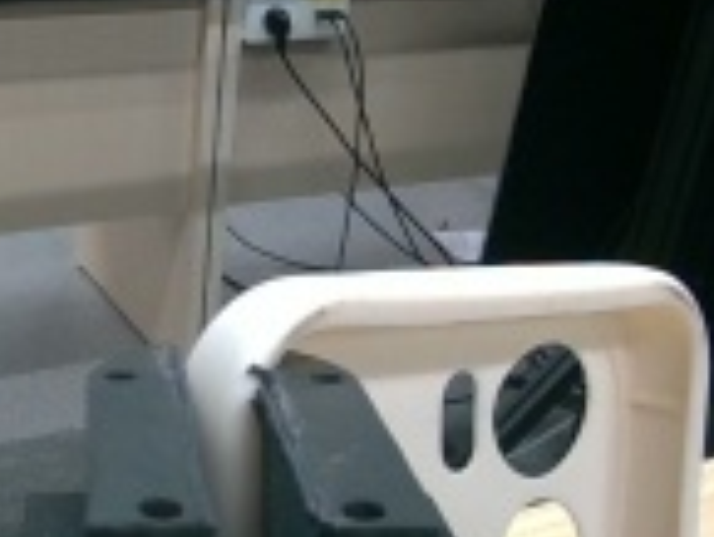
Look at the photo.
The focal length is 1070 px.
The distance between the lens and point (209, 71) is 63.3 in.
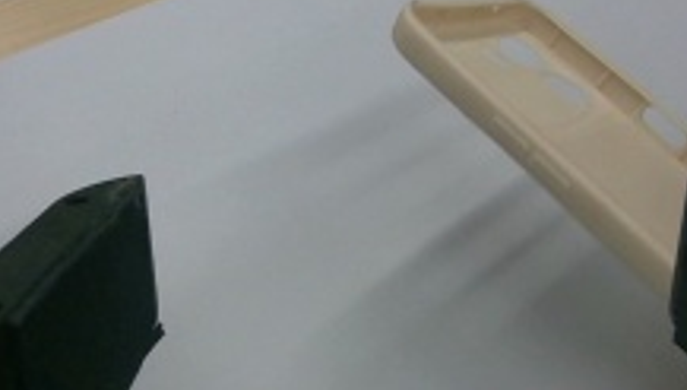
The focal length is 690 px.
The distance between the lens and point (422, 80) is 13.7 in.
